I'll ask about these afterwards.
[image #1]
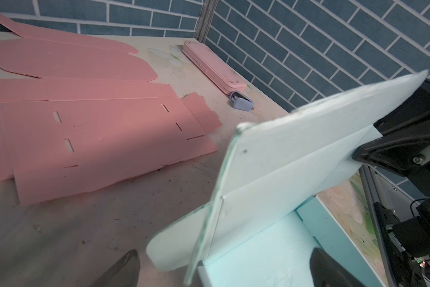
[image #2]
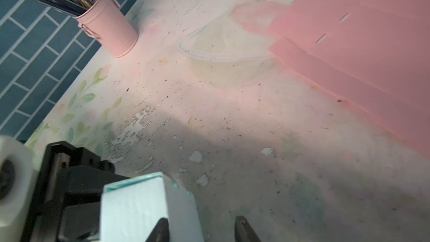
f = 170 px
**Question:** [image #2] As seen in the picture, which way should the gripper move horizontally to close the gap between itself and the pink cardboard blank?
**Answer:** right

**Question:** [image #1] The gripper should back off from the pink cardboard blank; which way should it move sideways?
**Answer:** right

